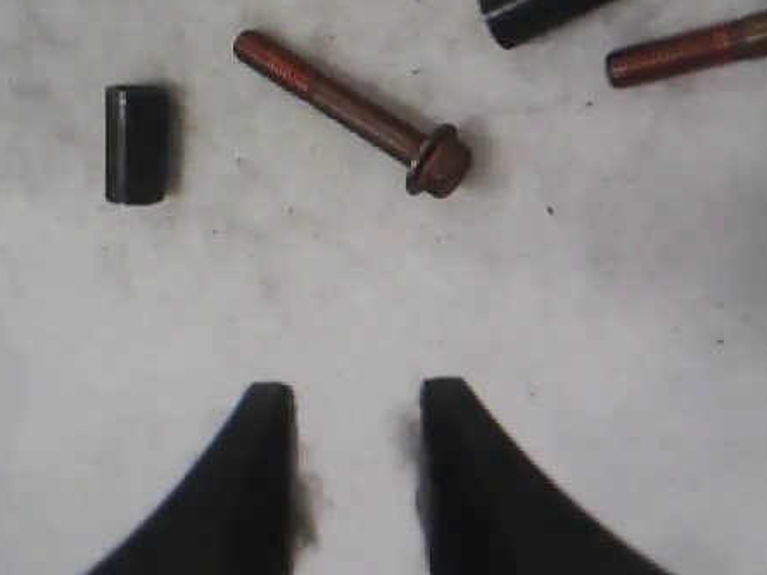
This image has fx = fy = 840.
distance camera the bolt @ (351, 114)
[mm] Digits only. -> 224
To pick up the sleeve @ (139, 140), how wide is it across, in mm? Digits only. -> 20
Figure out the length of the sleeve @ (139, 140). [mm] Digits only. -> 36
